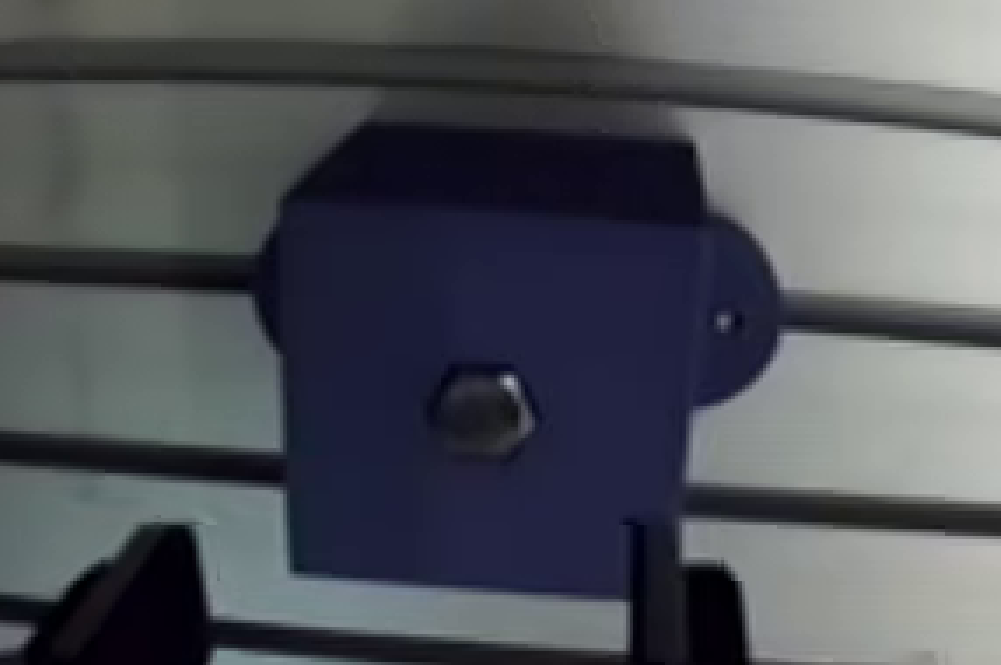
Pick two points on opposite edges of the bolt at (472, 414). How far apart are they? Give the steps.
Real size ~ 1.8 cm
Edge pixels: (432, 414), (533, 414)
Size in the image = 533 - 432 = 101 px
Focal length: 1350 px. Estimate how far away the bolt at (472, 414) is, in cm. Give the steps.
Depth = focal length * real size / size in the image = 1350 * 1.8 / 101 = 24.1 cm
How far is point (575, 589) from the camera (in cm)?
25.5
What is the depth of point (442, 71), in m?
0.289
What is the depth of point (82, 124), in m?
0.286
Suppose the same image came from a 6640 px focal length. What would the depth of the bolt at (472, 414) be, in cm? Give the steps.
Depth = focal length * real size / size in the image = 6640 * 1.8 / 101 = 118.3 cm
